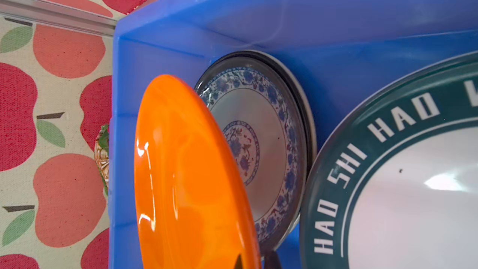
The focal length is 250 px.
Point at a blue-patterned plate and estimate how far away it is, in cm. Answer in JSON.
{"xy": [250, 92], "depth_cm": 20.6}
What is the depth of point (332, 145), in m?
0.14
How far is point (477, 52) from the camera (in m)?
0.10
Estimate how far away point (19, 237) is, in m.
0.49
